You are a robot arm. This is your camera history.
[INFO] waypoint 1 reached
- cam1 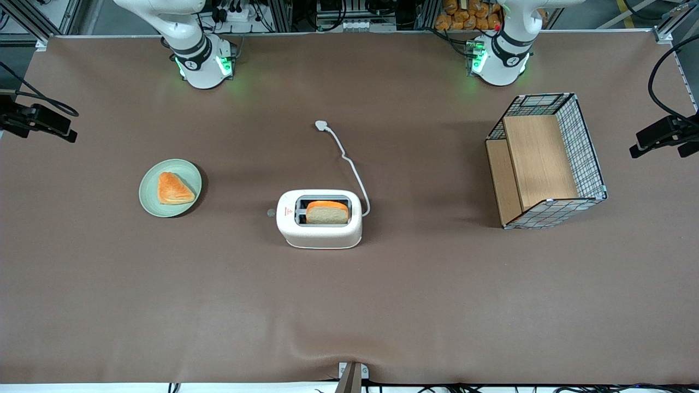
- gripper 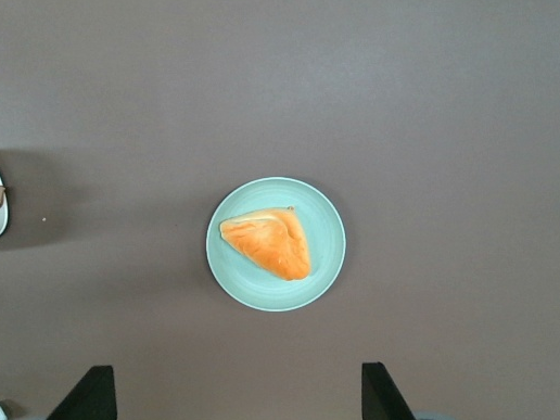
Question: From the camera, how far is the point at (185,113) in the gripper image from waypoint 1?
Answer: Roughly 586 mm.

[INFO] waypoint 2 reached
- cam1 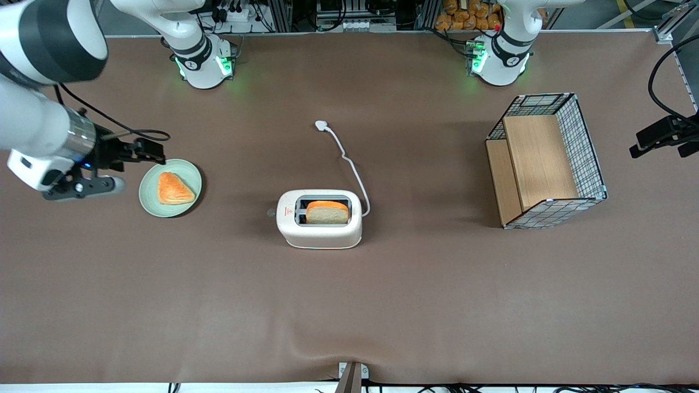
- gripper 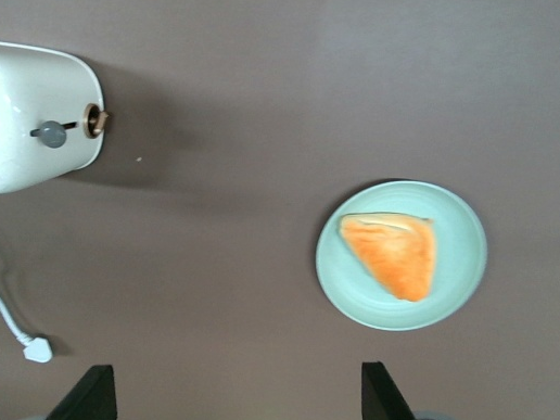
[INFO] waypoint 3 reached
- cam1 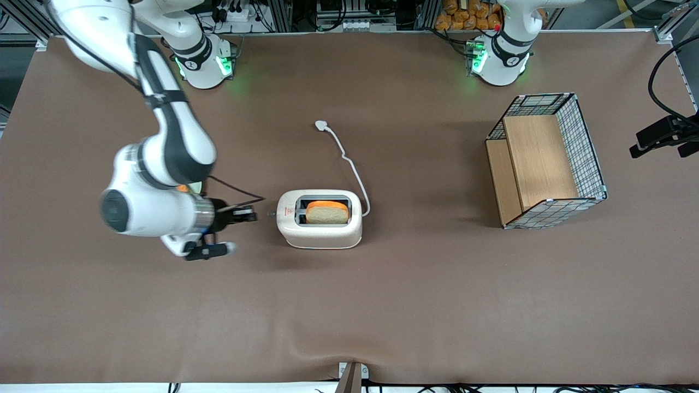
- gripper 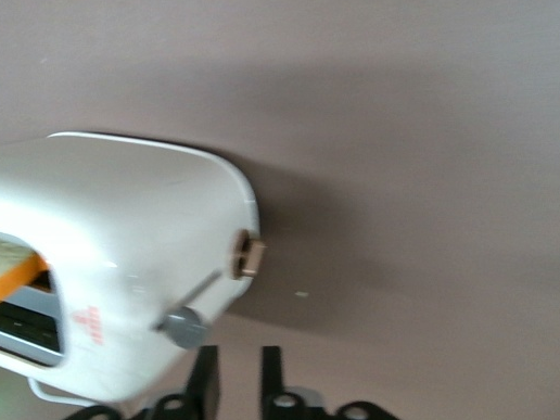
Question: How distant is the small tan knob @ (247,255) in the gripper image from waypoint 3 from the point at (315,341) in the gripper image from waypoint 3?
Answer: Roughly 114 mm.

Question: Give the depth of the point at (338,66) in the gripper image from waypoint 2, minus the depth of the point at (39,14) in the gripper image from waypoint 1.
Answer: -83 mm.

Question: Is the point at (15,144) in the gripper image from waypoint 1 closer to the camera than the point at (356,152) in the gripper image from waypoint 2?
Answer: No.

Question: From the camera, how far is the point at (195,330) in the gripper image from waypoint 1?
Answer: Roughly 644 mm.

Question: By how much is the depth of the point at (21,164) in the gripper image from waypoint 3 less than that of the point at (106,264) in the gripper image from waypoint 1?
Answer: 348 mm.

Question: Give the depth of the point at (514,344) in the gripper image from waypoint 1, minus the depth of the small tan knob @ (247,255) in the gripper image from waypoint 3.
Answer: 352 mm.

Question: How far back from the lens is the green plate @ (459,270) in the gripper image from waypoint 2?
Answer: Roughly 525 mm.

